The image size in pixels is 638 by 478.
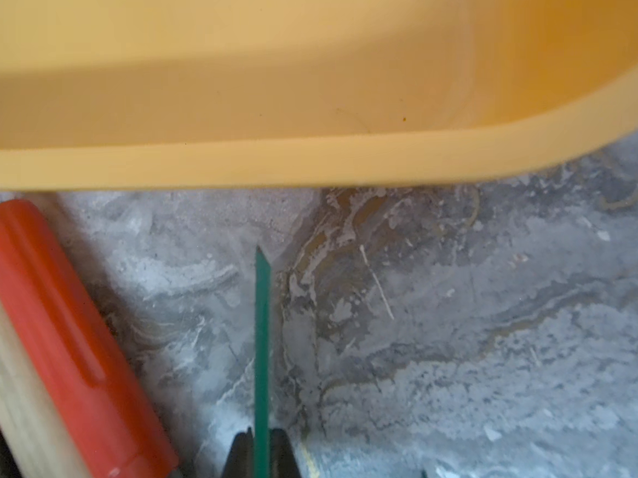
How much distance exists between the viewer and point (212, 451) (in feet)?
0.430

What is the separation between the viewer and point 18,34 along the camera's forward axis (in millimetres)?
145

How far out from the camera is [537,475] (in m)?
0.128

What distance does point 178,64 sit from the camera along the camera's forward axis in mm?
142

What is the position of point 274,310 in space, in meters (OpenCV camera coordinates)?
(-0.018, 0.025, 0.135)

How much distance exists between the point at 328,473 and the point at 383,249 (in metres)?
0.076

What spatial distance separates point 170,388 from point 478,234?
125mm

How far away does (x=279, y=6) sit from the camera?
0.142m

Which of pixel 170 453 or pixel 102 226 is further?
pixel 102 226

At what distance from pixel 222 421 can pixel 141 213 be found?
8.3 centimetres

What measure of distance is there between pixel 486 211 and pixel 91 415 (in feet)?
0.487

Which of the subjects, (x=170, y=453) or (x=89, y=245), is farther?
(x=89, y=245)

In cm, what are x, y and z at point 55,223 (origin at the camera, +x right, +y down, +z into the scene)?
(-11.3, -0.6, 14.2)

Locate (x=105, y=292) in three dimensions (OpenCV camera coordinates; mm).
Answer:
(-88, 20, 138)

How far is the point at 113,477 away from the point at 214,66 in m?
0.143

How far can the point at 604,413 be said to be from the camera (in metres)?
0.130

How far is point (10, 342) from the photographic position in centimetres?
11.6

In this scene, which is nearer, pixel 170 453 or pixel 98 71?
pixel 170 453

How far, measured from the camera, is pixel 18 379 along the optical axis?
11.4cm

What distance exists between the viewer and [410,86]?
13.9 centimetres
